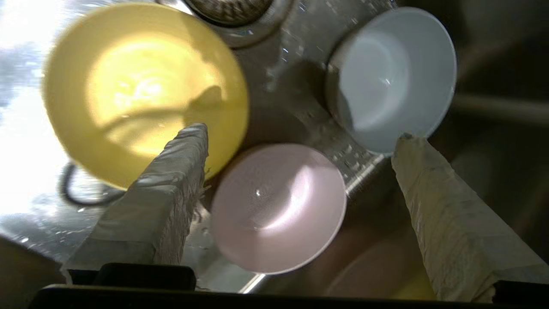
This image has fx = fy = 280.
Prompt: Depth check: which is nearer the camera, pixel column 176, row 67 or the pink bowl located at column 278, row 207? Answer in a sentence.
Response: Between pixel column 176, row 67 and the pink bowl located at column 278, row 207, the lens is nearest to pixel column 176, row 67.

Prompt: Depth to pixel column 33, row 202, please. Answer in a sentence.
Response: The scene depth at pixel column 33, row 202 is 20.8 centimeters.

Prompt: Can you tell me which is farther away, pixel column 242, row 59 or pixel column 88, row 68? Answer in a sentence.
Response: From the camera's viewpoint, the farther of pixel column 242, row 59 and pixel column 88, row 68 is pixel column 242, row 59.

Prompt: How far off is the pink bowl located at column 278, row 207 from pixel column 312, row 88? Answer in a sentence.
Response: Measured point to point, pixel column 312, row 88 and the pink bowl located at column 278, row 207 are 11.8 centimeters apart.

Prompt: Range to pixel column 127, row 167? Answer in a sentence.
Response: Relative to the camera, pixel column 127, row 167 sits at a depth of 19.5 centimeters.

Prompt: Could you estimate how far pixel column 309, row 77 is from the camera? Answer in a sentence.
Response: The distance between the lens and pixel column 309, row 77 is 24.5 centimeters.

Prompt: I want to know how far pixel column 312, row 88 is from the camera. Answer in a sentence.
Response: The distance from the camera to pixel column 312, row 88 comes out to 24.9 centimeters.

